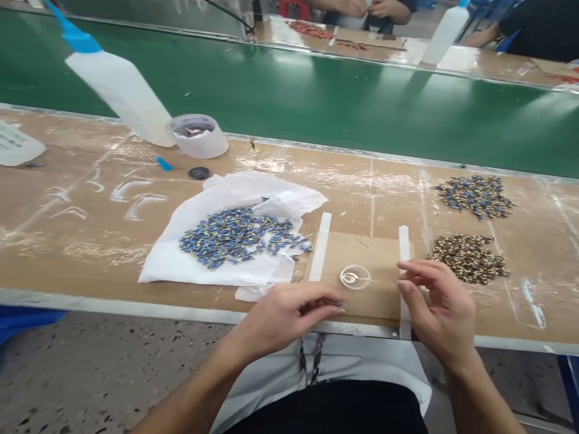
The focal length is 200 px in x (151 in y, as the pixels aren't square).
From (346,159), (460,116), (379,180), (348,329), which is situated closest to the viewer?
(348,329)

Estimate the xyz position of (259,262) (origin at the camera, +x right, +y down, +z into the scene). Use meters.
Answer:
(-0.039, 0.085, 0.291)

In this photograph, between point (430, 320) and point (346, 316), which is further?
point (346, 316)

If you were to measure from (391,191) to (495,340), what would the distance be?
0.323 m

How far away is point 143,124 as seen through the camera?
0.364 m

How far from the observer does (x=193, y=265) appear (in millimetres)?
291

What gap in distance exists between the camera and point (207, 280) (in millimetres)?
282

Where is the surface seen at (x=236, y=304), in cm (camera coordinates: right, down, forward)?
(-6.5, 14.9, 26.8)

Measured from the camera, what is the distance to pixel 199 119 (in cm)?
39.5

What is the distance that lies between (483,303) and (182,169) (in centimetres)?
56.0

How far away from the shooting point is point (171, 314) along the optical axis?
0.886 feet

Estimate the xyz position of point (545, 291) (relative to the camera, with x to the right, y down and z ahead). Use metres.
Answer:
(0.399, 0.155, 0.239)

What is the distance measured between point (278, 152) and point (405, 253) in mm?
345

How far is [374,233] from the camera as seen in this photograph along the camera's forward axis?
30.5 centimetres

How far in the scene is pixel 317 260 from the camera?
0.288 meters

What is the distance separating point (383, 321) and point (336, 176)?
0.317 metres

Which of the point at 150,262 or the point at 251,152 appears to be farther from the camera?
the point at 251,152

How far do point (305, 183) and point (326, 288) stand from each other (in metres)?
0.240

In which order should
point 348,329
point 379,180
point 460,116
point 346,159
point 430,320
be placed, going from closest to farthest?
point 430,320
point 348,329
point 379,180
point 346,159
point 460,116

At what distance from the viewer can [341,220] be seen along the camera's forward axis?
321 millimetres

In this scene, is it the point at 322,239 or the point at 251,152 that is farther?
the point at 251,152

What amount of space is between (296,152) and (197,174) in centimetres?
19.2

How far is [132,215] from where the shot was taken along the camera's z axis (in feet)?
1.142
